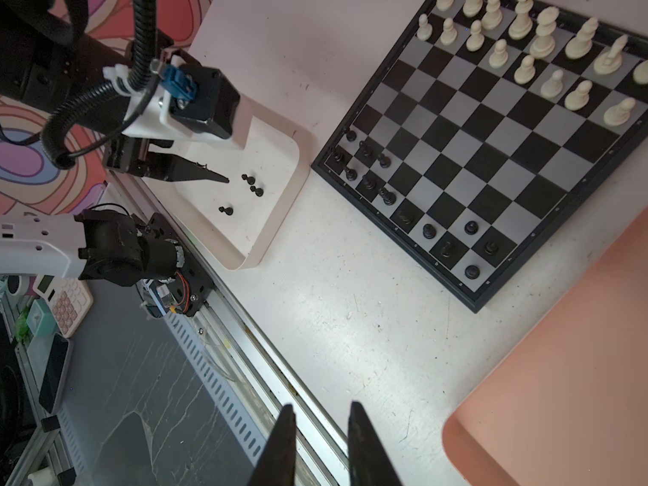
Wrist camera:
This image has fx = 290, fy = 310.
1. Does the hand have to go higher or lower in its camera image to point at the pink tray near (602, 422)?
down
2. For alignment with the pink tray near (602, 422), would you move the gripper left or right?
right
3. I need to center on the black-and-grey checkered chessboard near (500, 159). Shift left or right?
right
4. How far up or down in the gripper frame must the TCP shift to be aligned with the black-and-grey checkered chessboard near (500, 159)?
up by 4.1 cm
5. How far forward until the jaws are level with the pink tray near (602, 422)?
9.0 cm
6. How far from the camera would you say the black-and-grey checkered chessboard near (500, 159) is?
27.5 cm
